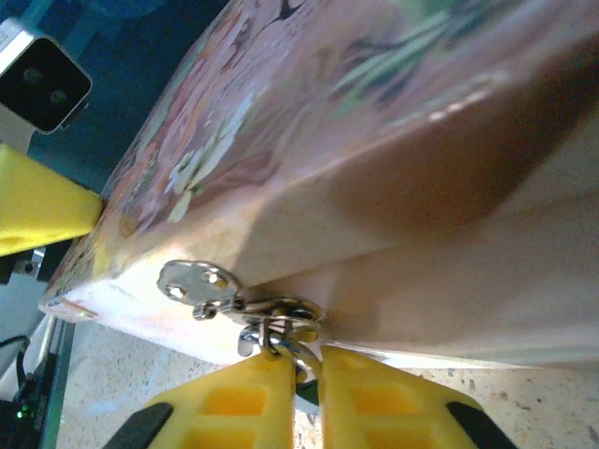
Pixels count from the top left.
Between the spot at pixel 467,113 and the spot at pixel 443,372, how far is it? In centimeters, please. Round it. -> Around 9 centimeters.
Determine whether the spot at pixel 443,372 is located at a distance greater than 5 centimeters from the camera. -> Yes.
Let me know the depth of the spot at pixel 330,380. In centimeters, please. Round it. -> Around 7 centimeters.
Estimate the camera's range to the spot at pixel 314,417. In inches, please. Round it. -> Around 5 inches.
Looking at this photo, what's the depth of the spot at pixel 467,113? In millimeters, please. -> Around 30 millimeters.
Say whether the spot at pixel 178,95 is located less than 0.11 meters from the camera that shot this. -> No.
